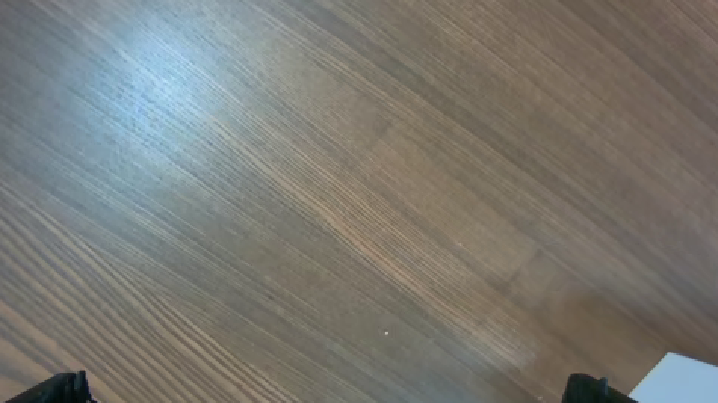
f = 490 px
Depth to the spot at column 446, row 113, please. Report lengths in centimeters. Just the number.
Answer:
41.7
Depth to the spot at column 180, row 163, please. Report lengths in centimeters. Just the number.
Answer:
37.3
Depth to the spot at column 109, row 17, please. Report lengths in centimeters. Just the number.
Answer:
36.9
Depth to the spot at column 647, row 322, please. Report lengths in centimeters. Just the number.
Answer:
44.2
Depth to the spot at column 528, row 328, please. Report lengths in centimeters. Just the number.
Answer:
42.1
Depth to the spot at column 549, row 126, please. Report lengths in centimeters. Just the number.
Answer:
43.4
